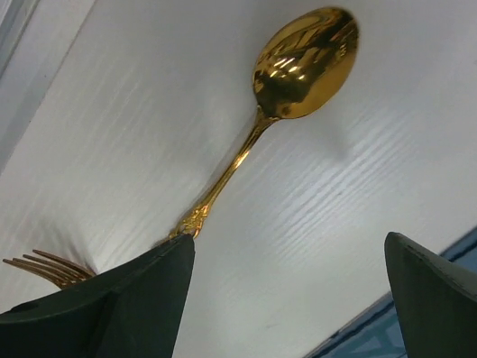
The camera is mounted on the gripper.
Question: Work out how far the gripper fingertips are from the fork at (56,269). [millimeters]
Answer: 138mm

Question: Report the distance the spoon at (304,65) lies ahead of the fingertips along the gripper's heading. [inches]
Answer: 1.8in

